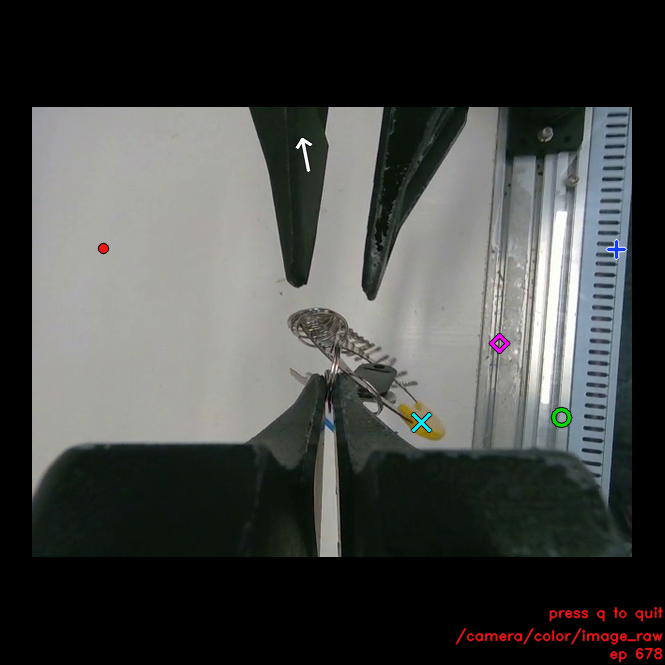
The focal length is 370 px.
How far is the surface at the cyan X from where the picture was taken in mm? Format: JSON {"value_mm": 398}
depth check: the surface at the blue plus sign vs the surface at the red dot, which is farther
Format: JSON {"value": "surface at the red dot"}
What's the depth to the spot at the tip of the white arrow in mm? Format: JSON {"value_mm": 106}
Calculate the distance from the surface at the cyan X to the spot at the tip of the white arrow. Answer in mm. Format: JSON {"value_mm": 345}
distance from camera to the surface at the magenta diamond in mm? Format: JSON {"value_mm": 383}
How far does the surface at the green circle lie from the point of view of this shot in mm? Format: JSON {"value_mm": 365}
